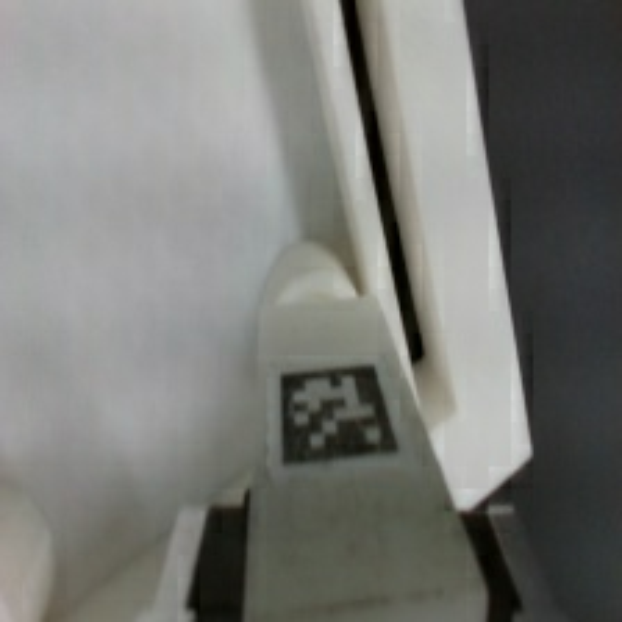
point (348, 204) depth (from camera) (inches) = 5.3
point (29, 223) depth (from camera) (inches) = 5.3
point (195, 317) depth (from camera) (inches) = 5.7
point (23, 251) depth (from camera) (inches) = 5.4
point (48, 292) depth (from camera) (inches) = 5.5
